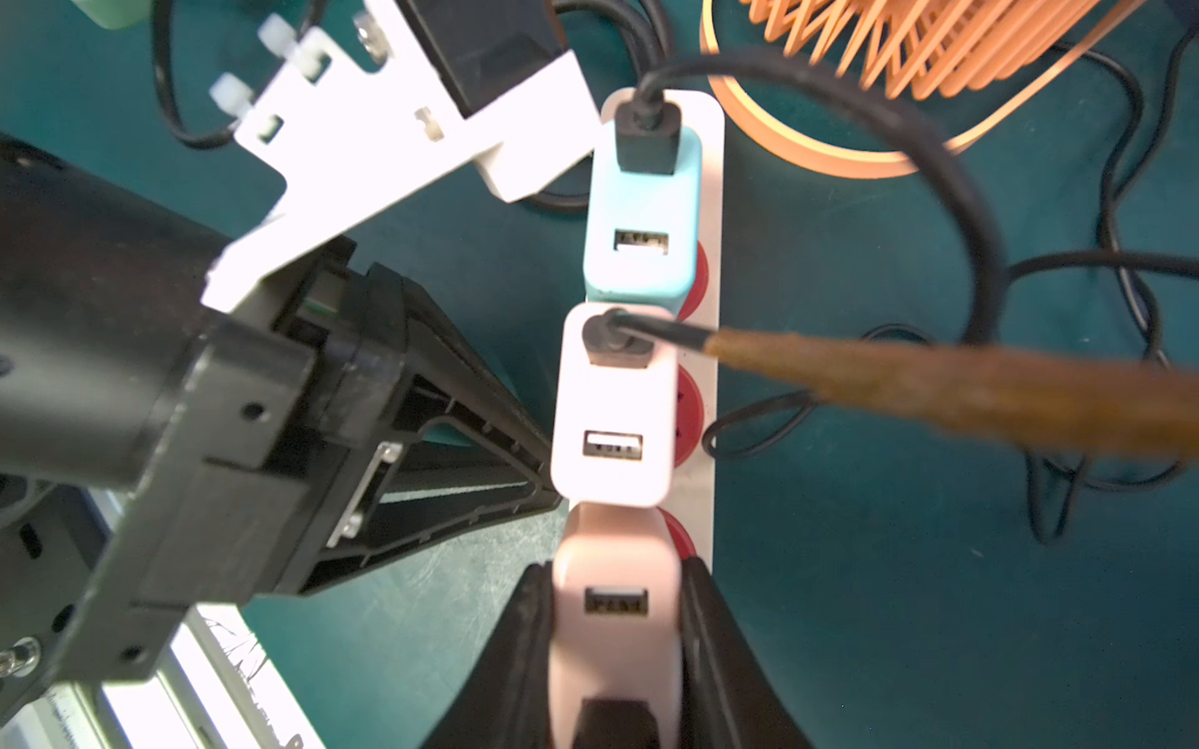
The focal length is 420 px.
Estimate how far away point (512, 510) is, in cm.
15.1
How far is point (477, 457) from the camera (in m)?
0.14
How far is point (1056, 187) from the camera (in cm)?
17.3
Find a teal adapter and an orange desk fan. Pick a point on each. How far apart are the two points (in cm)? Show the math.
Teal adapter: pixel (643, 214), depth ≈ 9.5 cm
Orange desk fan: pixel (959, 42), depth ≈ 14.4 cm
Gap in the image plane ≈ 13.4 cm
Depth gap = 14.4 − 9.5 = 4.9 cm
Total distance = √(gap in the image plane² + depth gap²) = √(13.4² + 4.9²) = 14.3 cm
